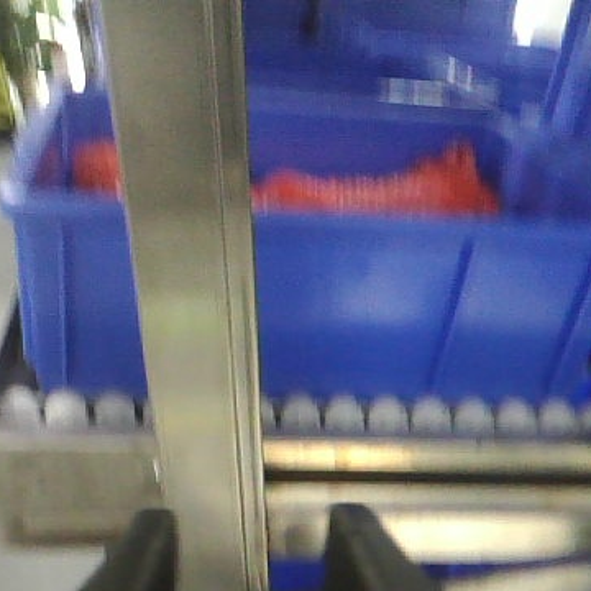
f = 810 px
the steel post near <183, 247> left-right relation to gripper	Left.
the steel post near <183, 247> distance along gripper axis	31.7 cm.
